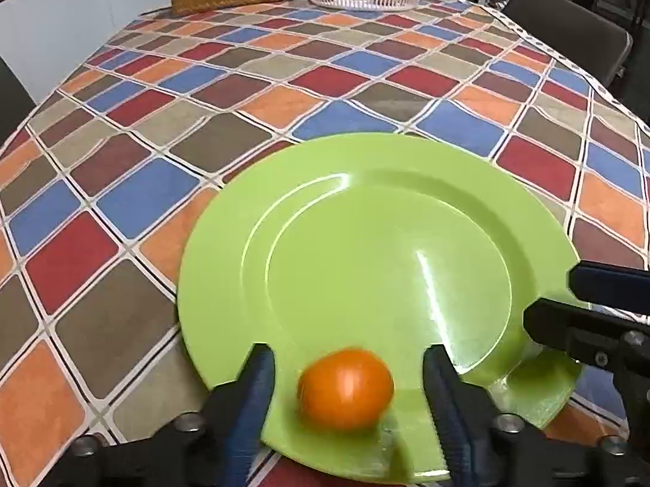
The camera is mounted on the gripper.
vertically in the picture, does the glossy green plastic plate at pixel (383,235) go down or up to reach the round orange tangerine?
Answer:
down
Would you say the glossy green plastic plate at pixel (383,235) is closer to the viewer than the round orange tangerine, or farther from the viewer?
Answer:
farther
At a 70 millimetres opening, is the round orange tangerine narrow enough for the gripper fingers?
Answer:
yes
